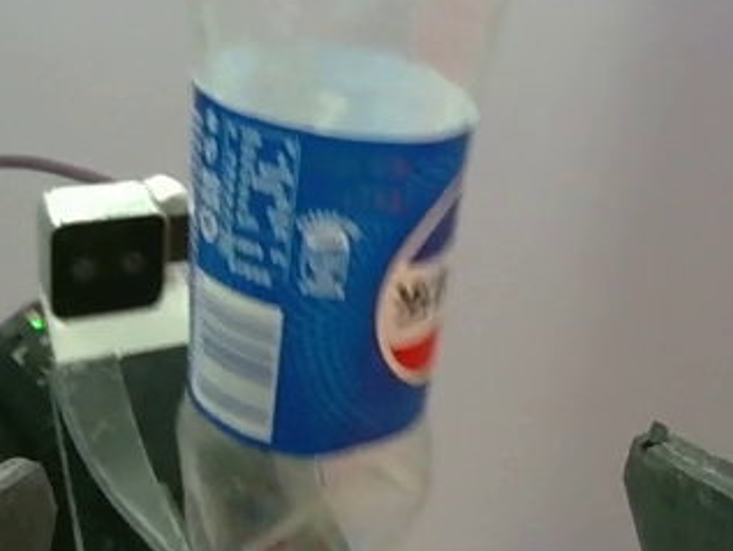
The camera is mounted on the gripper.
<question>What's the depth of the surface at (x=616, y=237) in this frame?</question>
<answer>73.4 centimeters</answer>
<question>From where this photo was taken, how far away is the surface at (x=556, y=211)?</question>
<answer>71.8 centimeters</answer>
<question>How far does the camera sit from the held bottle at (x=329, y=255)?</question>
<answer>21.5 centimeters</answer>
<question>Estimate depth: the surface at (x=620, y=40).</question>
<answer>69.0 centimeters</answer>
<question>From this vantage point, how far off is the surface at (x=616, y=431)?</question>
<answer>78.4 centimeters</answer>
